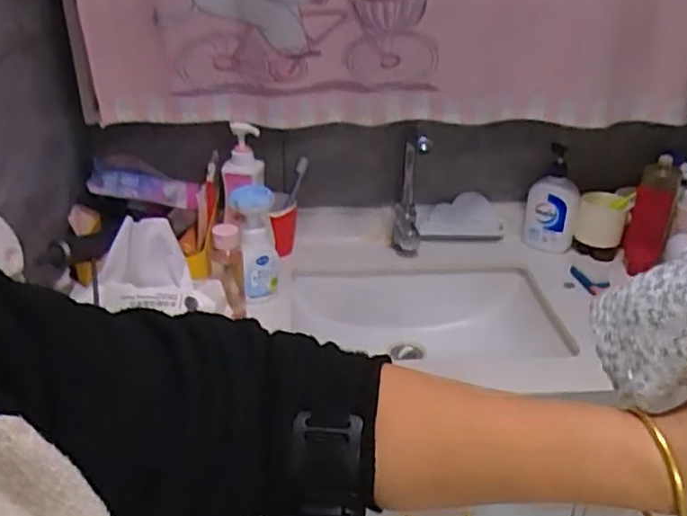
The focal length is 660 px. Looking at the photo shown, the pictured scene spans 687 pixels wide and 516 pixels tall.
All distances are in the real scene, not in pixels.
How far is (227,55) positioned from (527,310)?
682 mm

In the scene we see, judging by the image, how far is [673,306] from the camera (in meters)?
0.305

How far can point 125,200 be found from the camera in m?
1.139

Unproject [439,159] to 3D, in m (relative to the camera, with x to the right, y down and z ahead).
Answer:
(0.172, -0.177, 1.188)

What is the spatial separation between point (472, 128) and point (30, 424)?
96.7cm

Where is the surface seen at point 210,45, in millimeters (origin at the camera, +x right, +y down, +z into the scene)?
(-211, -338, 1052)

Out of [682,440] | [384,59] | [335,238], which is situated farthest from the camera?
[335,238]

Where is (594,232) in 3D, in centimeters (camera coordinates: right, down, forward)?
(46.8, -4.8, 123.4)

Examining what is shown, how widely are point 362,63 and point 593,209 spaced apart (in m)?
0.513

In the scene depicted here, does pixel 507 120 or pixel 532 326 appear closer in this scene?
pixel 507 120

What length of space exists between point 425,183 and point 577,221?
292 millimetres

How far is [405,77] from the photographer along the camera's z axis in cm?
103.7

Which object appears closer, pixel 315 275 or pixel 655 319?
pixel 655 319

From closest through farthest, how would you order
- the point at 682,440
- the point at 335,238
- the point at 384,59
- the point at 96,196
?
the point at 682,440, the point at 384,59, the point at 96,196, the point at 335,238

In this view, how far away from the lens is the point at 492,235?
1302 mm

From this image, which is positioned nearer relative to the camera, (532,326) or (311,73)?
(311,73)

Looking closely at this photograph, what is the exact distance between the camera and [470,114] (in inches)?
41.73

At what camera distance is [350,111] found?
106.7 centimetres

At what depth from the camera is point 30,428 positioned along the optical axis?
21.9cm

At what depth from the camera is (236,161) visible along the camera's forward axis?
3.741ft

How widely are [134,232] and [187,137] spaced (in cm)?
26.6

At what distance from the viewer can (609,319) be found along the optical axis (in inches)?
13.04

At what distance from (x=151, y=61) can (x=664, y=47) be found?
31.75 inches
